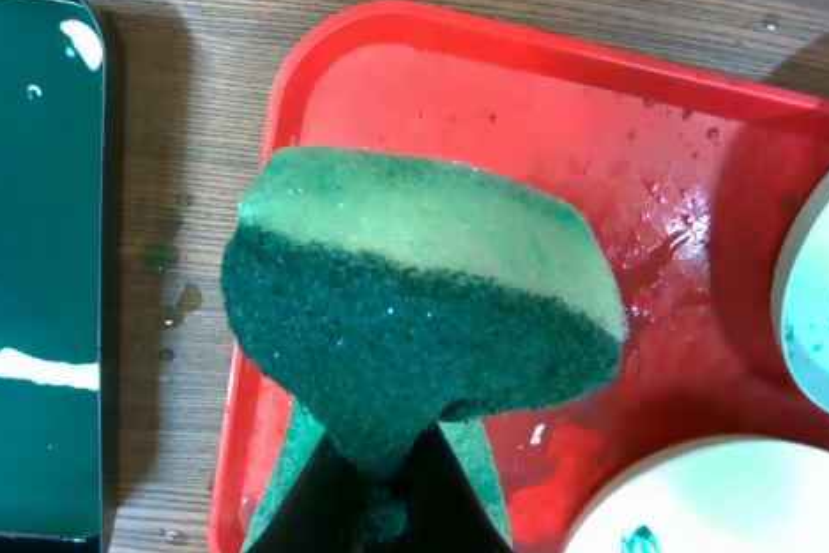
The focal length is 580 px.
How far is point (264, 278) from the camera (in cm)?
6.8
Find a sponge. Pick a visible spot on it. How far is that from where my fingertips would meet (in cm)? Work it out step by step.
Where the fingertips would meet: pixel (381, 443), depth ≈ 9.5 cm
Sponge: pixel (423, 301), depth ≈ 6.6 cm
Ahead = object depth - fingertip depth = 6.6 - 9.5 = -2.9 cm
Right of the fingertips ≈ 0.5 cm
Down from the fingertips ≈ -2.7 cm
Total distance = √(ahead² + right² + down²) = √((-2.9)² + 0.5² + (-2.7)²) = 4.0 cm
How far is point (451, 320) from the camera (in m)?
0.067
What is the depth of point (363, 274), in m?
0.066
